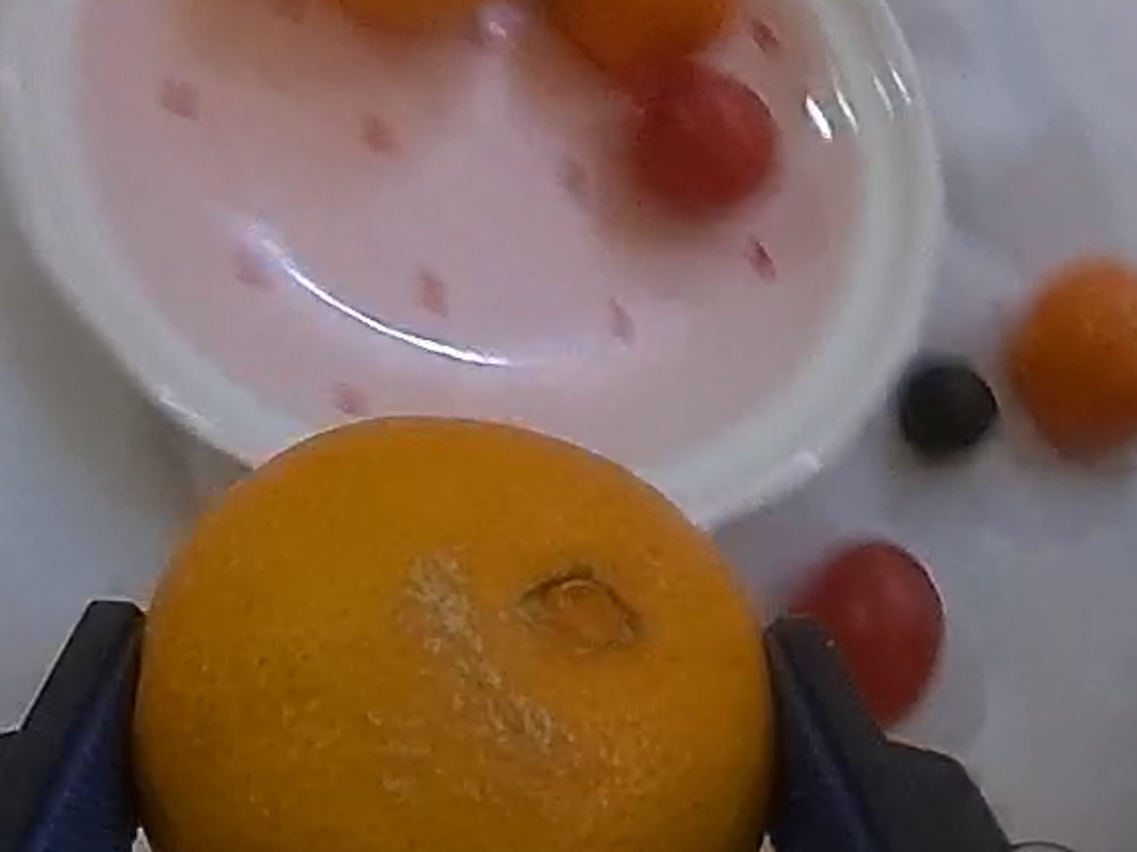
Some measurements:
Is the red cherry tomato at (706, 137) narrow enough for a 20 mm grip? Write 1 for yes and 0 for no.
0

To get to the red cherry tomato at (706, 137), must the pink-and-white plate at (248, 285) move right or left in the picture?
right

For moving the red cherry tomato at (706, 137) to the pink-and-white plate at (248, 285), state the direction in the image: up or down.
down

